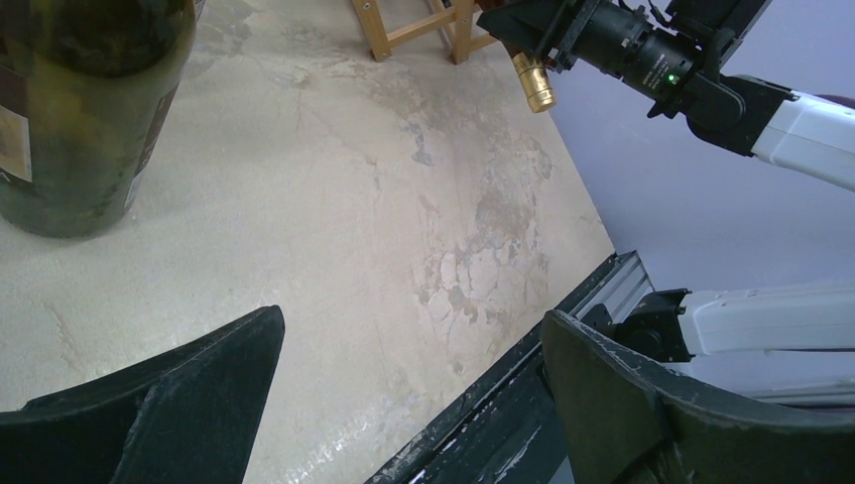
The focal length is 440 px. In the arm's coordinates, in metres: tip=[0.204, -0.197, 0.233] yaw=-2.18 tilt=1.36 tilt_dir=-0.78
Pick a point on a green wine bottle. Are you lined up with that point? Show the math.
Green wine bottle: pixel (93, 52)
Spot straight below the gripper: (223, 387)
Offset right in the picture ≈ -0.110 m
Offset up in the picture ≈ 0.078 m
Picture right, in the arm's axes = (cos(yaw), sin(yaw)) = (cos(-2.18), sin(-2.18)) = (-0.572, -0.820)
Picture up, in the arm's axes = (-sin(yaw), cos(yaw)) = (0.820, -0.572)
Move = offset right × picture right + offset up × picture up = -0.110 × (-0.572, -0.820) + 0.078 × (0.820, -0.572) = (0.127, 0.046) m
Goal = tip + move = (0.204, -0.197) + (0.127, 0.046) = (0.331, -0.151) m
Length of the move = √(0.127² + 0.046²) = 0.135 m
Lined up (within 0.02 m)? 0.135 ≥ 0.02, so no
